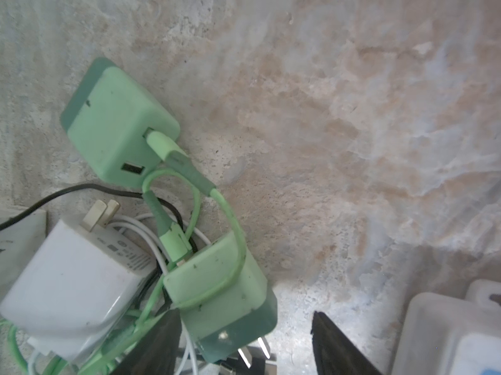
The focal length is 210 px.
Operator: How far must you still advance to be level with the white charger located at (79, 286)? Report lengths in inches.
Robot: 0.6
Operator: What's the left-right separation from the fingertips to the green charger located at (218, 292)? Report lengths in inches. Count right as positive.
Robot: -0.5
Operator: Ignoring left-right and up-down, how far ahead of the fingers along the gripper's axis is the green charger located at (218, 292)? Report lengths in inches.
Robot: 0.4
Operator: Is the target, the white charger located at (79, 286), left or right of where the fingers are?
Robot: left
